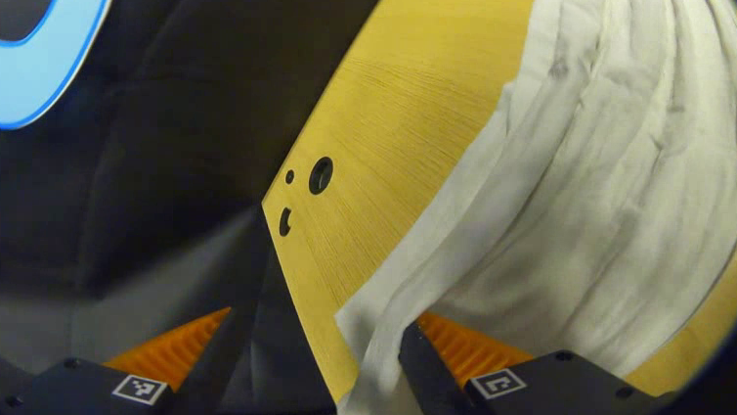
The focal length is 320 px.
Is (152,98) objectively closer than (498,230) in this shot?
No

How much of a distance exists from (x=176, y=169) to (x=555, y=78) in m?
0.446

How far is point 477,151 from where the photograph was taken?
214 millimetres

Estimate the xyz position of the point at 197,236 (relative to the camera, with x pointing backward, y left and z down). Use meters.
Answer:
(-0.467, 0.282, 0.062)

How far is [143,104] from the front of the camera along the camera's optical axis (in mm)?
283

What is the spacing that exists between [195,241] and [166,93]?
28.6cm

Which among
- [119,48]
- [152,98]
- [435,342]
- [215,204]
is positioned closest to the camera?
[435,342]

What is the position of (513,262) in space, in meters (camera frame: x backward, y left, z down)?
(-0.171, -0.087, 0.039)

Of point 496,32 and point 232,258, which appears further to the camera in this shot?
point 232,258

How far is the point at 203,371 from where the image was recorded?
0.082 metres

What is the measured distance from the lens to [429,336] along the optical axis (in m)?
0.119

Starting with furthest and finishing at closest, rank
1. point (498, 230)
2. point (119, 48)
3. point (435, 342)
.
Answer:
point (119, 48), point (498, 230), point (435, 342)

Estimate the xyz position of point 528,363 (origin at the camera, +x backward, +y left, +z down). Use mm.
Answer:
(-83, -56, 60)

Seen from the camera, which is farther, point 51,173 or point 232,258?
point 232,258

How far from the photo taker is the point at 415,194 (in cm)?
26.5

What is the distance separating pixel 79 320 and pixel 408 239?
1.862 feet

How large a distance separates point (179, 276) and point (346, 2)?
562mm

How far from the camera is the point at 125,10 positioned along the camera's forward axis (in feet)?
0.632

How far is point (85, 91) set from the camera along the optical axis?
0.222 m

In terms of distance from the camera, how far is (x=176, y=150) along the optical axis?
0.354m

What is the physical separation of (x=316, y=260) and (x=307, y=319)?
0.250 feet

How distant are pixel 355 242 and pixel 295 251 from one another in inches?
4.52

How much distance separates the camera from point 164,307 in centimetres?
42.3
